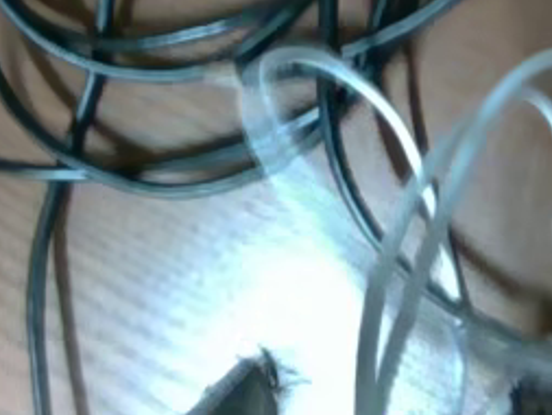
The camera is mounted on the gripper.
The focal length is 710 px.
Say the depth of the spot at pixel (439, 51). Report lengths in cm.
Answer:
Roughly 17.6cm.
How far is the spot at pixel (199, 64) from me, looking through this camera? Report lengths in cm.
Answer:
That's 19.9cm.
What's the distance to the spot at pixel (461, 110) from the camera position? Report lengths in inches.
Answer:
Looks like 7.0in.
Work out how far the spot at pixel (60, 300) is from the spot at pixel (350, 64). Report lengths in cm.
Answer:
Roughly 11.6cm.
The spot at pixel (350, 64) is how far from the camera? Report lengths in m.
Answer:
Its depth is about 0.180m.
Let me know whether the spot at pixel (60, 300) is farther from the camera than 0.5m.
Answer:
no
